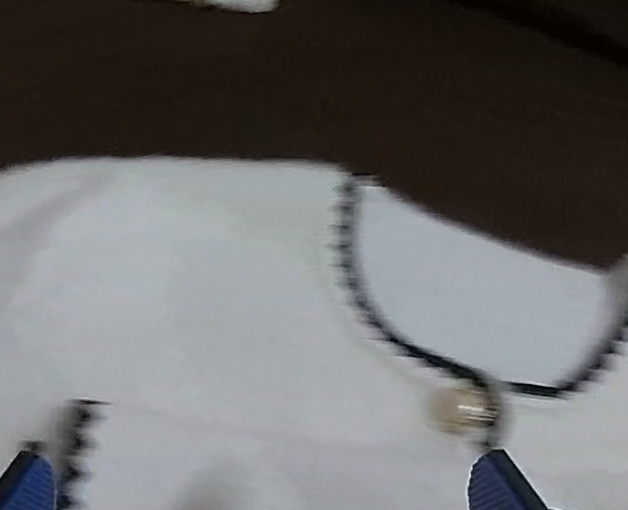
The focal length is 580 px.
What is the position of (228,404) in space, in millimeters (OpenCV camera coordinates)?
(-32, 56, 209)

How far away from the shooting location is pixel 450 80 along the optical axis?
0.415m

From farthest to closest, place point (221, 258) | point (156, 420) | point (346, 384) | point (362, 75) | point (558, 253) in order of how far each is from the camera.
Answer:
point (362, 75) → point (558, 253) → point (221, 258) → point (346, 384) → point (156, 420)

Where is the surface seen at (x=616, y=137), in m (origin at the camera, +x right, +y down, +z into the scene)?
(0.232, -0.092, 0.390)

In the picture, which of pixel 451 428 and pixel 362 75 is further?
pixel 362 75

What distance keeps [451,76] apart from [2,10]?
1.386ft

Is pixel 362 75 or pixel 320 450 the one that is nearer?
pixel 320 450

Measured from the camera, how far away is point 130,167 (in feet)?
0.928

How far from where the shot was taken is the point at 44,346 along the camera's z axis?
21.1 centimetres

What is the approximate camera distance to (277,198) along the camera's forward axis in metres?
0.288

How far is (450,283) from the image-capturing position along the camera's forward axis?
27.0 cm

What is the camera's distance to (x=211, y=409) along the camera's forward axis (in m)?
0.205

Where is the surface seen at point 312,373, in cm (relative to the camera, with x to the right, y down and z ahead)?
(0.0, 4.7, 22.4)

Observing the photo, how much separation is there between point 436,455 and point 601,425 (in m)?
0.079

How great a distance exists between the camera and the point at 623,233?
0.317 metres

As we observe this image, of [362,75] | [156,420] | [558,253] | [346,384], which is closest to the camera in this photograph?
[156,420]

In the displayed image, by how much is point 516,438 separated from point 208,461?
0.392 feet

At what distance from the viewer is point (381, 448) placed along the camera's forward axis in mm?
202

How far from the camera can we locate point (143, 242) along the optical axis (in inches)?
10.03

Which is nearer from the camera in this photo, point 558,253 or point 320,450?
point 320,450

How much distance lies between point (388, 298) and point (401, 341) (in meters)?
0.024

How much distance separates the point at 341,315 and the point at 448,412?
0.064m

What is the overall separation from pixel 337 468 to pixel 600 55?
18.96 inches
